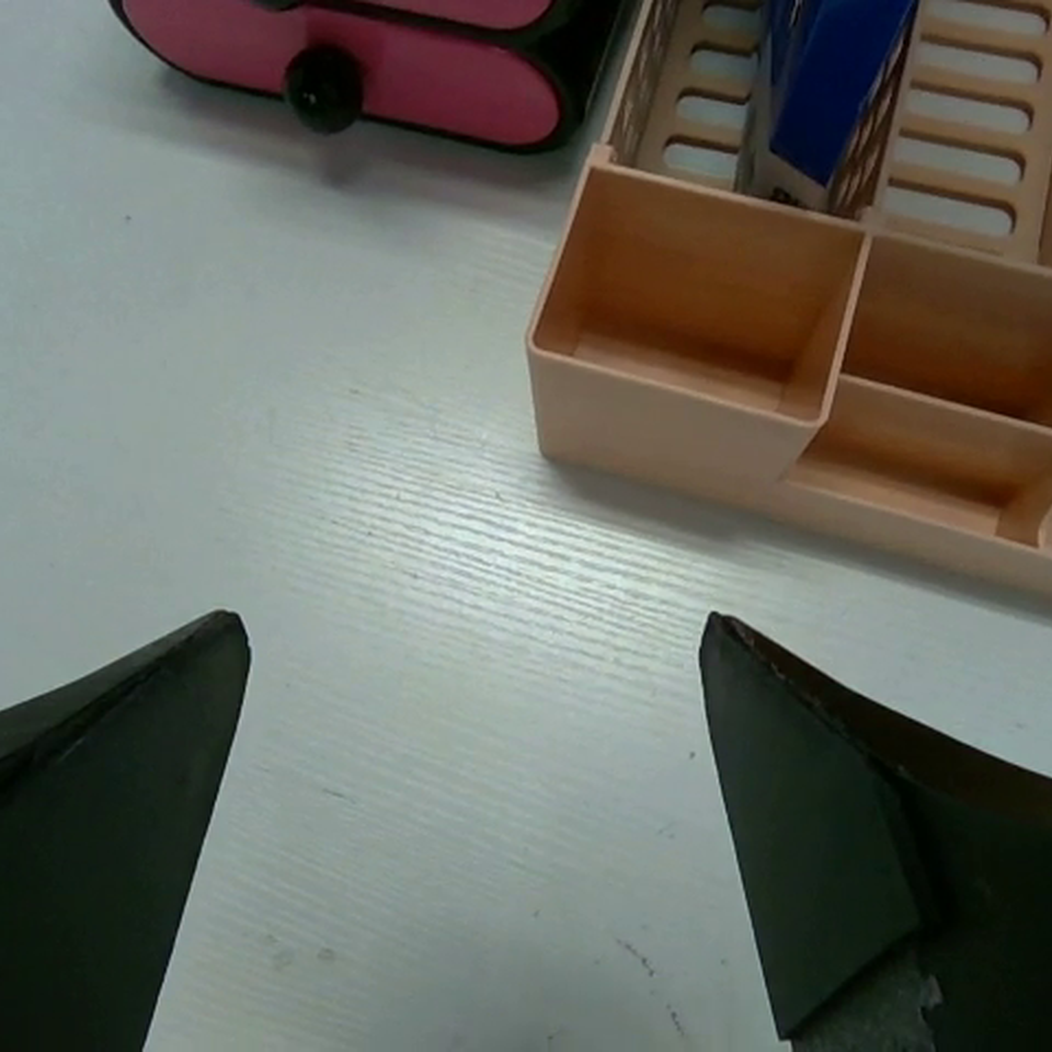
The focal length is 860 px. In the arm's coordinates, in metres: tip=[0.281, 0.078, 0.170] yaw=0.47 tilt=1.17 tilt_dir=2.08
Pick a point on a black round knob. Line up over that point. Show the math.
Black round knob: at (321, 77)
Spot straight below the gripper: (525, 710)
Offset right in the image ≈ -0.073 m
Offset up in the image ≈ 0.225 m
Image right, in the arm's axes = (cos(yaw), sin(yaw)) = (cos(0.47), sin(0.47)) = (0.892, 0.453)
Image up, in the arm's axes = (-sin(yaw), cos(yaw)) = (-0.453, 0.892)
Move = offset right · image right + offset up · image up = -0.073 · (0.892, 0.453) + 0.225 · (-0.453, 0.892) = (-0.167, 0.168) m
New position = tip + move = (0.281, 0.078) + (-0.167, 0.168) = (0.114, 0.246) m
Distance to move = √((-0.167)² + 0.168²) = 0.237 m
Lined up already (within 0.02 m)? 0.237 ≥ 0.02, so no
